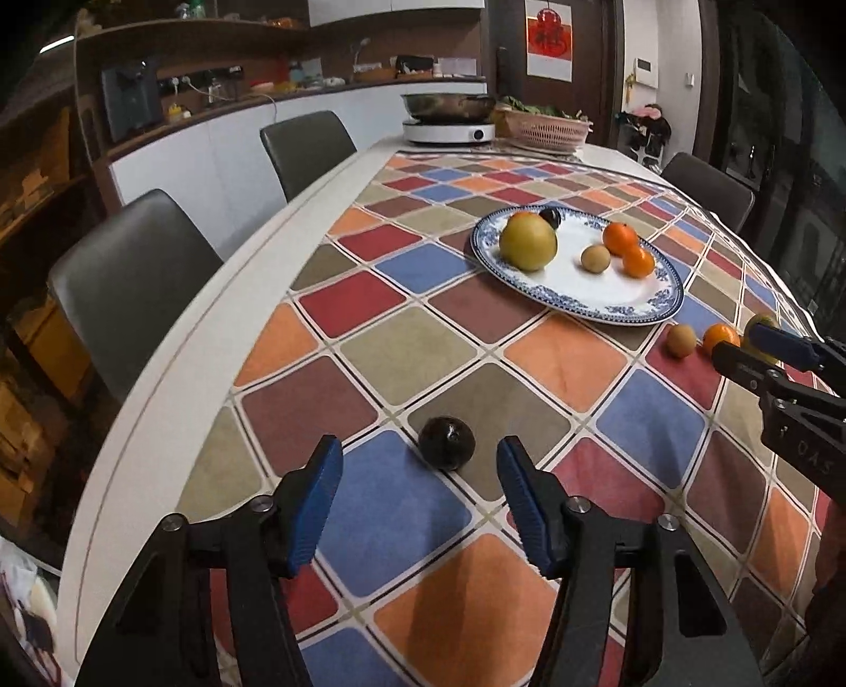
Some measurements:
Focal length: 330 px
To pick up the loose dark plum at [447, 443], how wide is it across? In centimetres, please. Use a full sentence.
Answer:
From the image, the width of the loose dark plum at [447, 443] is estimated at 2.8 centimetres.
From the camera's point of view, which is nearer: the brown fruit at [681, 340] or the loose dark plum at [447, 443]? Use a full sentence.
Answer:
In the comparison between the brown fruit at [681, 340] and the loose dark plum at [447, 443], the closer to the camera is the loose dark plum.
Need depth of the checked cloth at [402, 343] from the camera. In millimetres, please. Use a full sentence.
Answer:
The checked cloth at [402, 343] sits 218 millimetres from the camera.
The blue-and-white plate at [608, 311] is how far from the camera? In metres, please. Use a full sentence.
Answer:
Along the camera's viewing axis, the blue-and-white plate at [608, 311] is 0.214 metres out.
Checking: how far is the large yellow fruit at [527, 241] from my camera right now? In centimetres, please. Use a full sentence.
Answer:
The range from the camera to the large yellow fruit at [527, 241] is 23.9 centimetres.
